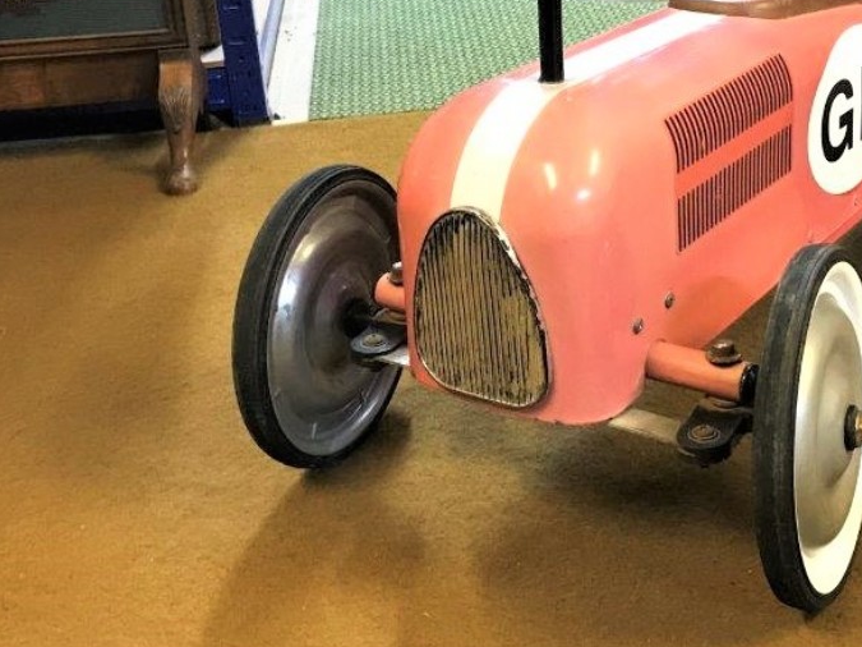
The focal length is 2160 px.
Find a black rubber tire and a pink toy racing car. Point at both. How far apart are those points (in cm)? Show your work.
Black rubber tire: at (784, 427), depth ≈ 119.7 cm
Pink toy racing car: at (664, 207), depth ≈ 130.8 cm
Difference across the image ≈ 13.7 cm
Depth difference = 130.8 - 119.7 = 11.1 cm
Straight-line distance = sqrt(difference across the image^2 + depth difference^2) = sqrt(13.7^2 + 11.1^2) = 17.6 cm
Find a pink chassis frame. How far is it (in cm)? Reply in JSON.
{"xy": [632, 177], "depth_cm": 127.7}
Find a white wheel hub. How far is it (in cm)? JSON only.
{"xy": [828, 427], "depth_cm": 125.8}
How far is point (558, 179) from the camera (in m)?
1.254
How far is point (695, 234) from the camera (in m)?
1.348
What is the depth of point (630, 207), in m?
1.274
